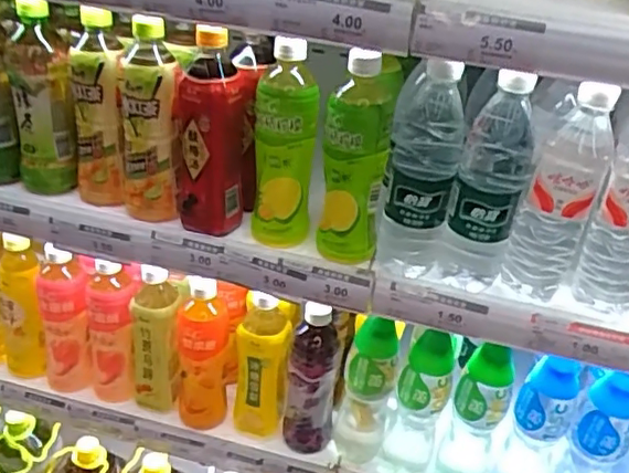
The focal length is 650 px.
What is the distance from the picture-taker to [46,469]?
97.7cm

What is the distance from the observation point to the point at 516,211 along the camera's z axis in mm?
647

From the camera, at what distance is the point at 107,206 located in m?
0.755

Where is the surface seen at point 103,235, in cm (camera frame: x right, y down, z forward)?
(-24.0, -0.1, 74.1)

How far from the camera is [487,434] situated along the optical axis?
794mm

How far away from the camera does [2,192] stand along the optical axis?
2.528ft

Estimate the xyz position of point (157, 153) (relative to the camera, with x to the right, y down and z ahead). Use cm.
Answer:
(-17.2, -9.1, 71.2)

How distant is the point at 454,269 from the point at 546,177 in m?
0.146

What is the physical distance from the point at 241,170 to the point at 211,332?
0.205 metres

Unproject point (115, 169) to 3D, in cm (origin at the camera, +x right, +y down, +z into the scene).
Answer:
(-22.7, -7.6, 74.4)

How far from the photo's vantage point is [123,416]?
0.900m

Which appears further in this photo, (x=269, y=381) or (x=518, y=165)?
(x=269, y=381)

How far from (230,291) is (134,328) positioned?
0.135 meters

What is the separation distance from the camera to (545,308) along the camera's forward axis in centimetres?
65.2

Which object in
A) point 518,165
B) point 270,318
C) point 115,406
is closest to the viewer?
point 518,165

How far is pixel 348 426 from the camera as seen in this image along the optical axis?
886 mm

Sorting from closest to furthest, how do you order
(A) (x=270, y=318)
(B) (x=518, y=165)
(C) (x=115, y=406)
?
1. (B) (x=518, y=165)
2. (A) (x=270, y=318)
3. (C) (x=115, y=406)

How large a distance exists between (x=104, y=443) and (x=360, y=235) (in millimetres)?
553

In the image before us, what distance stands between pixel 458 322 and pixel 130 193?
39.0cm

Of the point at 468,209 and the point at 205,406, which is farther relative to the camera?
the point at 205,406

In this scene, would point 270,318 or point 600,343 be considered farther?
point 270,318

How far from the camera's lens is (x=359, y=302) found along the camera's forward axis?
69.5 centimetres

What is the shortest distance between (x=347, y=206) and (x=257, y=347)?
9.50 inches
